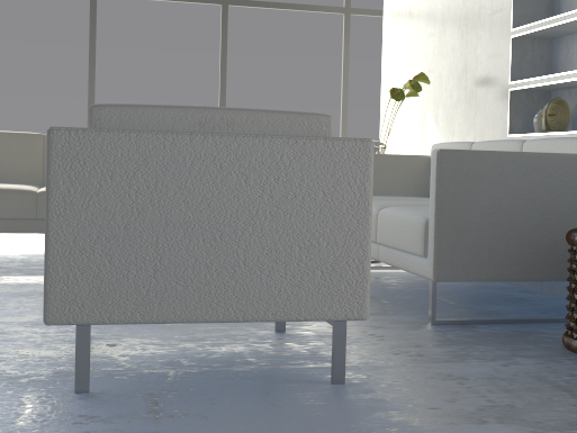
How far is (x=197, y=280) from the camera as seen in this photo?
232cm

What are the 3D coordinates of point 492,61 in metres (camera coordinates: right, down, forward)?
(1.02, -0.78, 4.90)

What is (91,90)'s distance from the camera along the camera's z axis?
7.47 meters

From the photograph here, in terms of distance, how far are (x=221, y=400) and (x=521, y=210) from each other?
4.87 feet

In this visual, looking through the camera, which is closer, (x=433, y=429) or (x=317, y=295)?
(x=433, y=429)

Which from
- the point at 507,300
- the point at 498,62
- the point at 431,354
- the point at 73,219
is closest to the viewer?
the point at 73,219

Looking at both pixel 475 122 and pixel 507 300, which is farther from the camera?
pixel 475 122

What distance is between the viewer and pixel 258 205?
233cm

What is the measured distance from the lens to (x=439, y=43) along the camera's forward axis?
18.6 feet

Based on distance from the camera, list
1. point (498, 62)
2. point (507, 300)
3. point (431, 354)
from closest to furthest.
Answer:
point (431, 354) < point (507, 300) < point (498, 62)

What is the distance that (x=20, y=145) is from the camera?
18.1ft

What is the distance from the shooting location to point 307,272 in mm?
2365

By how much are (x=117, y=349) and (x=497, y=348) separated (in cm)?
109

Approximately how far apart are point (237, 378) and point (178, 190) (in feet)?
1.65

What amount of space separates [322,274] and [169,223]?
378mm

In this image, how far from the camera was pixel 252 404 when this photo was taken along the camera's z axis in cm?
220

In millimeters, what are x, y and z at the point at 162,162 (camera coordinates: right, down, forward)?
(-282, -122, 2286)

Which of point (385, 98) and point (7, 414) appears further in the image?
point (385, 98)

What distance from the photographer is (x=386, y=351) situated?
2.84m

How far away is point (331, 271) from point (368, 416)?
1.32 ft

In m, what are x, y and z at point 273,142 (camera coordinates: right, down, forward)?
(-0.03, -0.17, 2.33)

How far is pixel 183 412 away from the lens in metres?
2.13

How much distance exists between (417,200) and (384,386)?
225cm
